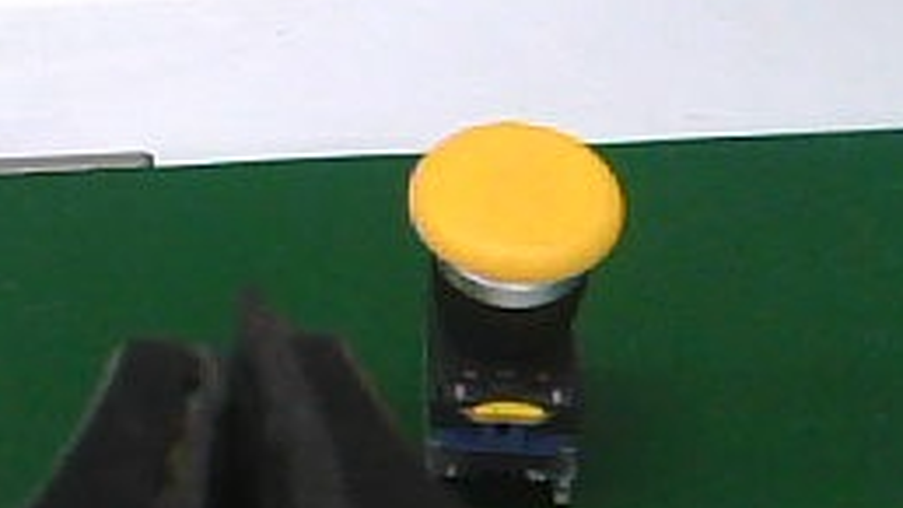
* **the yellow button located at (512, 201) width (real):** 3.9 cm
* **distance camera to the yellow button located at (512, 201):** 31.7 cm
